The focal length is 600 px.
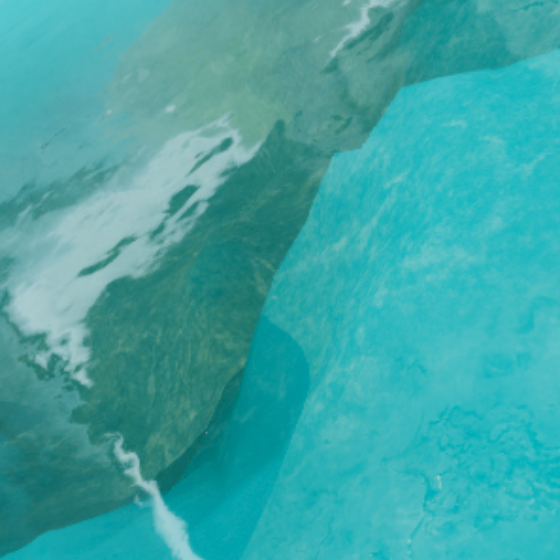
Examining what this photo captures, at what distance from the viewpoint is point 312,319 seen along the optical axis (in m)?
9.12

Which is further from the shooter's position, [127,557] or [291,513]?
[127,557]

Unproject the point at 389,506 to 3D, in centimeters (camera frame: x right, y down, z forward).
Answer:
(101, 210, 523)

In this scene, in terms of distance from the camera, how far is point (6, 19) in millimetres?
27652

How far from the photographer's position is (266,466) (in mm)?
7500

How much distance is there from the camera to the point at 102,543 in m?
7.58

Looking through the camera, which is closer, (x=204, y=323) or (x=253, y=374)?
(x=253, y=374)

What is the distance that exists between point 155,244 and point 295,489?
17656 millimetres

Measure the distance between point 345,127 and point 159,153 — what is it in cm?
736

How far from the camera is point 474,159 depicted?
7121 mm

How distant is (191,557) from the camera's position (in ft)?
21.5

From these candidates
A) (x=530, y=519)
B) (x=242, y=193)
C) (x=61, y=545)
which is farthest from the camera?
(x=242, y=193)

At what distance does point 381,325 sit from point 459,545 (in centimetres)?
273

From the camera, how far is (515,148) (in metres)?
6.91

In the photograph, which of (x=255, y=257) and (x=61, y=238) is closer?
(x=255, y=257)

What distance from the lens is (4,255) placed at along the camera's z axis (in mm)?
25413

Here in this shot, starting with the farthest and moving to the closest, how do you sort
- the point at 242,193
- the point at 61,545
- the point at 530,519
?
the point at 242,193, the point at 61,545, the point at 530,519

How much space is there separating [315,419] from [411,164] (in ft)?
11.6

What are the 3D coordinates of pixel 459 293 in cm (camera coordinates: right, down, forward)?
(184, 15, 605)

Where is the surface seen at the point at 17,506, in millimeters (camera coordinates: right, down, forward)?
(-5937, 5275, 14107)

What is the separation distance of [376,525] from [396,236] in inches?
144

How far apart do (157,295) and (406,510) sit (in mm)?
13783

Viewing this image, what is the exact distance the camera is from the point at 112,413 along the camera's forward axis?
17.1 m
